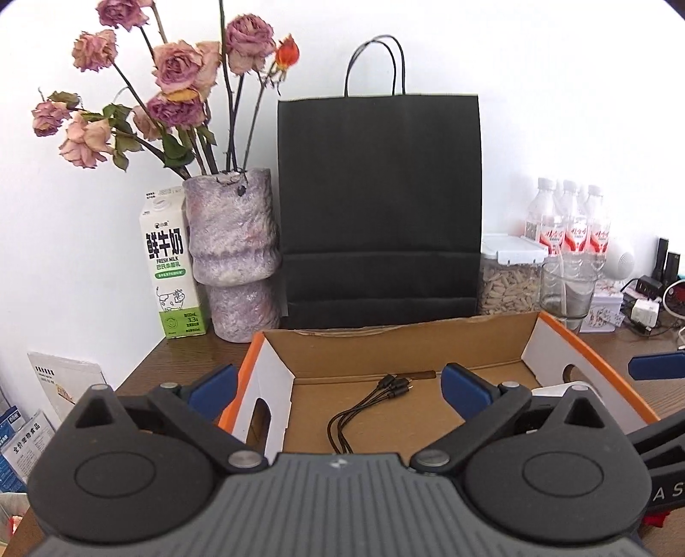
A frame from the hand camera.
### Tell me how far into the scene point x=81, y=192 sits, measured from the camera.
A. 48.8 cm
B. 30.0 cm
A

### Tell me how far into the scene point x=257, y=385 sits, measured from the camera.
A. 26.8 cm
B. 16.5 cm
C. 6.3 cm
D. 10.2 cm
A

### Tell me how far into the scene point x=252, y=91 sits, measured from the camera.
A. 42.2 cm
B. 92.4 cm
A

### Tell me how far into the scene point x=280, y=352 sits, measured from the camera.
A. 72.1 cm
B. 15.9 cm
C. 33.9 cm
C

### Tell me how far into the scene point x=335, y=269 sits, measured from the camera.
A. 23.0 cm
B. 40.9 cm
B

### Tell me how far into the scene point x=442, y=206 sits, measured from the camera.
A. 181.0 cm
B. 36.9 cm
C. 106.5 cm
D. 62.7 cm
B

